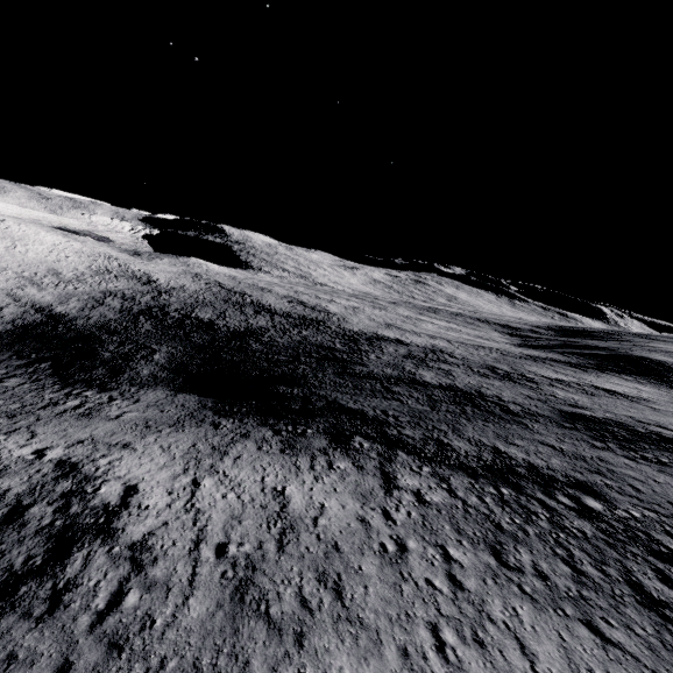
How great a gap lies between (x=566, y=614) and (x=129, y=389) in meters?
38.3

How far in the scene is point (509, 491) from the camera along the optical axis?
1954 cm

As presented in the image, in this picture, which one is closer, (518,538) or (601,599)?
(601,599)

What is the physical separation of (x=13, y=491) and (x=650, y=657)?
2338 cm

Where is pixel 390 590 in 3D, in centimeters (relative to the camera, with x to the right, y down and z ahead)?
(173, 805, 1201)

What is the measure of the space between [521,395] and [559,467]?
18.5 metres

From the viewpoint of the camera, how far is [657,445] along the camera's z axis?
90.7ft

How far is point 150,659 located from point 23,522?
8795mm

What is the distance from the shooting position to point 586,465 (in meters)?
23.6

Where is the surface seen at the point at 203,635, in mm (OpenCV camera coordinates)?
(-3410, 7674, 9856)

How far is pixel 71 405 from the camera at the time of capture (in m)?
31.5

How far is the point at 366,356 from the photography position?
54092 mm

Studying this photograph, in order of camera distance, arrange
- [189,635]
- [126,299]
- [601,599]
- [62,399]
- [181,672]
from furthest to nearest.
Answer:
[126,299], [62,399], [601,599], [189,635], [181,672]

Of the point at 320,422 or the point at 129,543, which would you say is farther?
the point at 320,422

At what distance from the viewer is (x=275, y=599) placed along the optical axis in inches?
444

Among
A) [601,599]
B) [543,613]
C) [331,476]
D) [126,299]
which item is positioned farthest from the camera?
[126,299]

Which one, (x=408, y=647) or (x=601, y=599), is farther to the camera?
(x=601, y=599)

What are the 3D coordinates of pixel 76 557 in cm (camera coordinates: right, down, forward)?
(-841, 715, 1240)

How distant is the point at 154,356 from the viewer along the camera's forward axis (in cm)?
4938

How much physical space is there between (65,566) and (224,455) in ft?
33.7

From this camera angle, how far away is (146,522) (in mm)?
14694

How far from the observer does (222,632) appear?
9.98m

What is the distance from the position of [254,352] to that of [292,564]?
1656 inches
